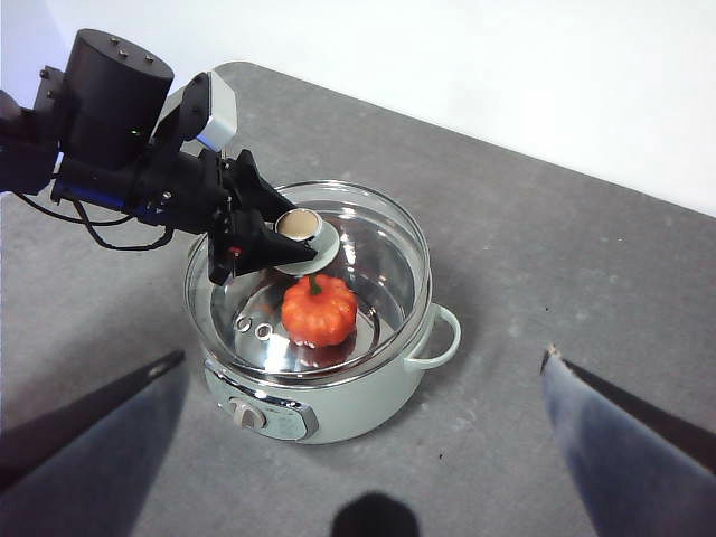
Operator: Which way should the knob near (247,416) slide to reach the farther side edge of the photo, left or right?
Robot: Right
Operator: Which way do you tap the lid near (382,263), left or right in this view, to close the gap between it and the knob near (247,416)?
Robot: Left
